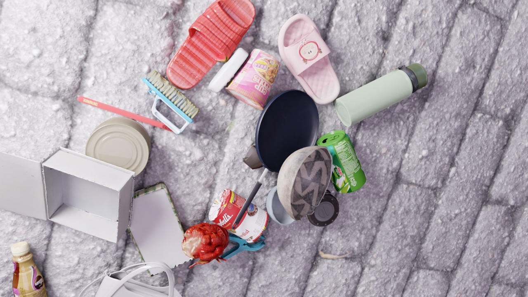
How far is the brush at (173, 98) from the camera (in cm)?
81.8
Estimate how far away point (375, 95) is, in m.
0.895
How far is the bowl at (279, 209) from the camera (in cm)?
94.5
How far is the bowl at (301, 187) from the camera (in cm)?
87.4
